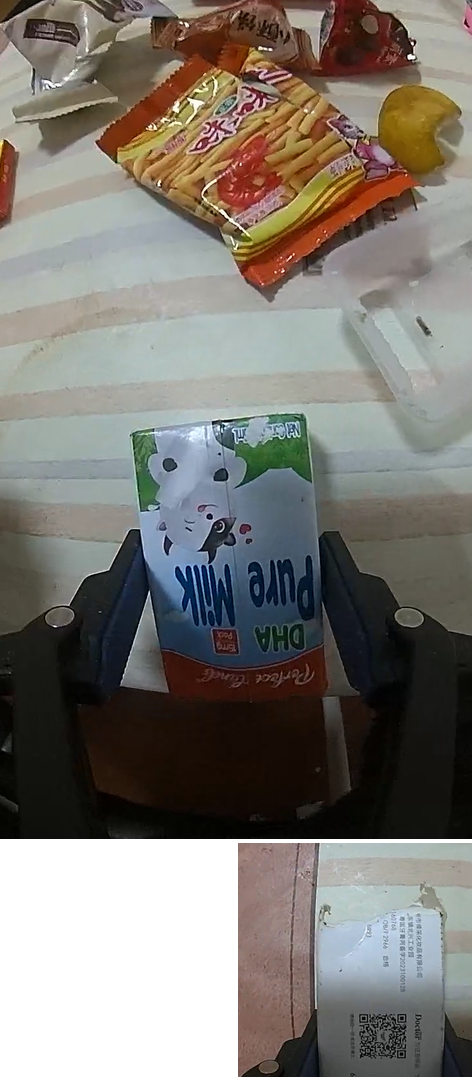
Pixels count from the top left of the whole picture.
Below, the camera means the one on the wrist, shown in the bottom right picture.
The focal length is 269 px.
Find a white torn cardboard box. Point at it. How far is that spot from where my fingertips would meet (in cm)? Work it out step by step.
Where the fingertips would meet: pixel (376, 1015), depth: about 13.1 cm
White torn cardboard box: pixel (379, 999), depth: about 9.3 cm
Ahead = object depth - fingertip depth = 9.3 - 13.1 = -3.8 cm
Right of the fingertips: about 0.1 cm
Down from the fingertips: about -1.6 cm
Total distance = sqrt(ahead^2 + right^2 + down^2) = sqrt((-3.8)^2 + 0.1^2 + (-1.6)^2) = 4.1 cm
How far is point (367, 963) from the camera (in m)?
0.10
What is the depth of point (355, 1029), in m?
0.09
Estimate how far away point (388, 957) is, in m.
0.10
